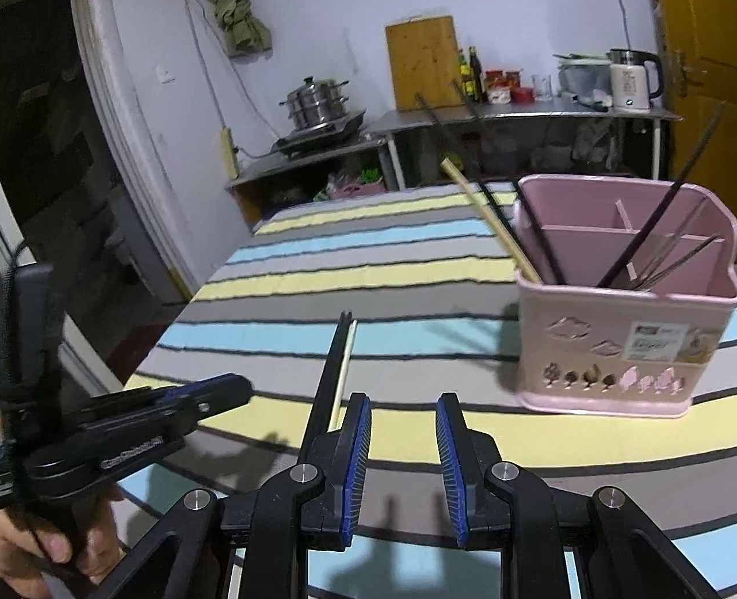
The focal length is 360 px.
> What is the distance between the camera and the spot at (281, 183)?
1: 110.8 cm
2: 157.7 cm
2
> From where this photo was taken, how far away is the steamer pot @ (317, 100)?
1: 559.4 cm
2: 268.2 cm
3: 128.6 cm
3
> The kettle @ (630, 80) and the pink utensil holder @ (626, 309): which is further from the camera?
1: the kettle
2: the pink utensil holder
1
